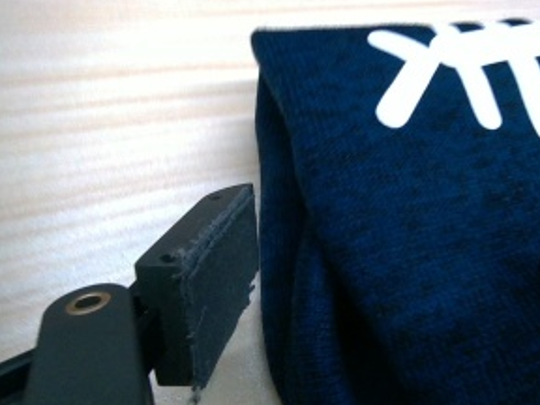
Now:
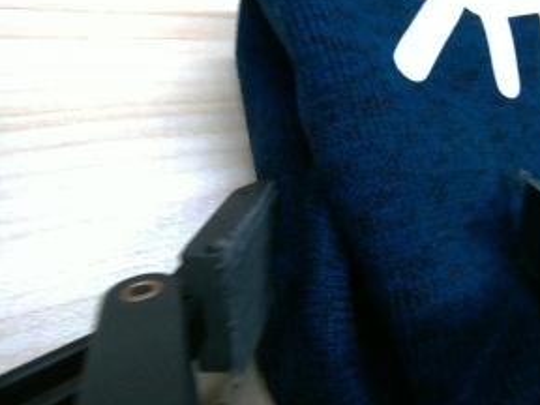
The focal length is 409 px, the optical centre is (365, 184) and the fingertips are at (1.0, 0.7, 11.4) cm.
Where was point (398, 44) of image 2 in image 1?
[381, 98]
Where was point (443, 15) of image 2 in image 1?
[421, 71]
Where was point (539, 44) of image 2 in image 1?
[513, 83]
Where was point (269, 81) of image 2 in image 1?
[277, 144]
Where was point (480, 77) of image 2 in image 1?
[460, 115]
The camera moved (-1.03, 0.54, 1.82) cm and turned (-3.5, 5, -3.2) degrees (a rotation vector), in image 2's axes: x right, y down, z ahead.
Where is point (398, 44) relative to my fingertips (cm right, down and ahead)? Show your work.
Same point in image 1: (381, 98)
Lens distortion: small
With the camera's turn undone = (381, 98) rotated by (3.5, -5, 3.2) degrees = (351, 72)
Shift in x = 351 - 398 = -47 px
Pixels from centre = 351 - 365 = -14 px
Depth = (focal length * move right - pixels from centre * move ahead) / shift = (409 * (-1.03) - (-14) * 1.82) / (-47) = (-421.27 - (-25.48)) / (-47) = -395.79 / (-47) = 8.4 cm
Right of the camera = (x - centre x) * depth / focal length = (398 - 365) * 8.4 / 409 = 0.7 cm
Down from the camera = (y - centre y) * depth / focal length = (44 - 184) * 8.4 / 409 = -2.9 cm
Offset = (right, down, depth) - fingertips = (0.7, -2.9, 8.4) - (1.0, 0.7, 11.4) = (-0.3, -3.6, -3.0) cm
Between the fingers? no
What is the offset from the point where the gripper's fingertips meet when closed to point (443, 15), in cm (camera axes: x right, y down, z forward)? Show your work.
Same point in image 1: (421, 71)
Lens distortion: small
With the camera's turn undone = (421, 71) rotated by (3.5, -5, 3.2) degrees = (393, 47)
Shift in x = 393 - 443 = -50 px
Pixels from centre = 393 - 365 = 28 px
Depth = (focal length * move right - pixels from centre * move ahead) / shift = (409 * (-1.03) - 28 * 1.82) / (-50) = (-421.27 - 50.96) / (-50) = -472.23 / (-50) = 9.4 cm
Right of the camera = (x - centre x) * depth / focal length = (443 - 365) * 9.4 / 409 = 1.8 cm
Down from the camera = (y - centre y) * depth / focal length = (15 - 184) * 9.4 / 409 = -3.9 cm
Offset = (right, down, depth) - fingertips = (1.8, -3.9, 9.4) - (1.0, 0.7, 11.4) = (0.8, -4.6, -2.0) cm
Between the fingers? no
